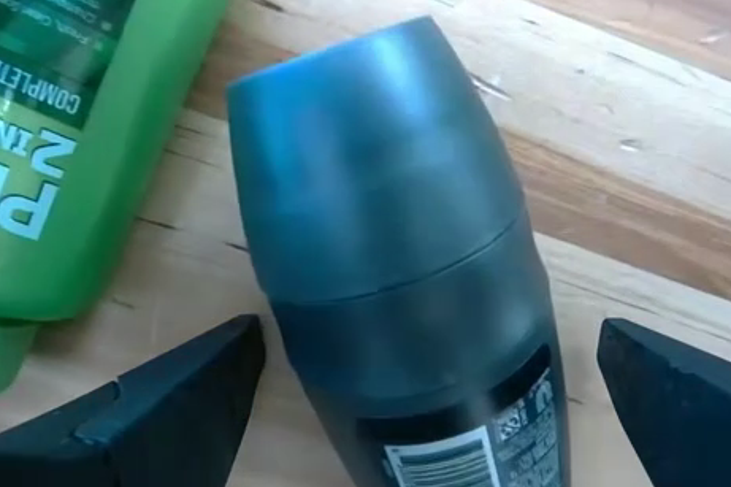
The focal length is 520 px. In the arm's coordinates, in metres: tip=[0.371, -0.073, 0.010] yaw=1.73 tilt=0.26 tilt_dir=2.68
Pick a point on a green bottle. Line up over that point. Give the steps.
Green bottle: at (68, 42)
Going straight down, the gripper lands at: (427, 342)
Offset right in the image ≈ -0.062 m
Offset up in the image ≈ 0.057 m
Image right, in the arm's axes = (cos(yaw), sin(yaw)) = (cos(1.73), sin(1.73)) = (-0.159, 0.987)
Image up, in the arm's axes = (-sin(yaw), cos(yaw)) = (-0.987, -0.159)
Move = offset right * image right + offset up * image up = -0.062 * (-0.159, 0.987) + 0.057 * (-0.987, -0.159) = (-0.046, -0.070) m
New position = tip + move = (0.371, -0.073) + (-0.046, -0.070) = (0.325, -0.143) m
Length of the move = sqrt((-0.046)^2 + (-0.070)^2) = 0.084 m
Lined up already (within 0.02 m)? 0.084 >= 0.02, so no
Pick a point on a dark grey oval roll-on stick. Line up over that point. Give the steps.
Dark grey oval roll-on stick: at (397, 257)
Going straight down, the gripper lands at: (427, 342)
Offset right in the image ≈ -0.012 m
Offset up in the image ≈ 0.024 m
Image right, in the arm's axes = (cos(yaw), sin(yaw)) = (cos(1.73), sin(1.73)) = (-0.159, 0.987)
Image up, in the arm's axes = (-sin(yaw), cos(yaw)) = (-0.987, -0.159)
Move = offset right * image right + offset up * image up = -0.012 * (-0.159, 0.987) + 0.024 * (-0.987, -0.159) = (-0.022, -0.016) m
New position = tip + move = (0.371, -0.073) + (-0.022, -0.016) = (0.349, -0.089) m
Length of the move = sqrt((-0.022)^2 + (-0.016)^2) = 0.027 m
Lined up already (within 0.02 m)? 0.027 >= 0.02, so no
